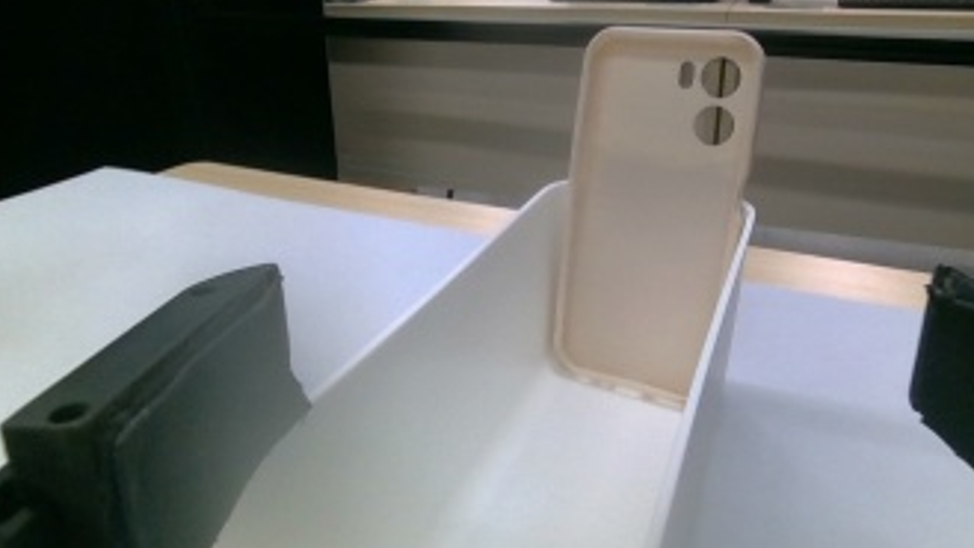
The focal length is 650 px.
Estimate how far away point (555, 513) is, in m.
0.250
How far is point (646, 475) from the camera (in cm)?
26.5
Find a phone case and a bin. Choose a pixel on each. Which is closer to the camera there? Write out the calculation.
Phone case: pixel (655, 214), depth ~ 30.3 cm
Bin: pixel (507, 481), depth ~ 26.6 cm
Comparison: 26.6 < 30.3
Closer: bin
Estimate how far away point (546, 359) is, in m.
0.328
